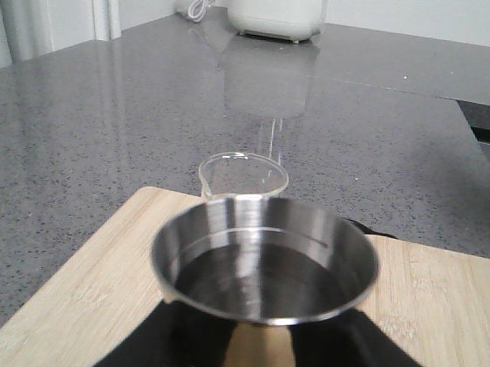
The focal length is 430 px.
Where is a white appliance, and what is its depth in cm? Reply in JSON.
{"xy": [275, 16], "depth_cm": 89.6}
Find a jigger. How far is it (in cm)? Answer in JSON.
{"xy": [267, 262], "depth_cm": 11.3}
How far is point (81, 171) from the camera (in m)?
0.374
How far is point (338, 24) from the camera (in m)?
1.223
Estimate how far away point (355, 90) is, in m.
0.682
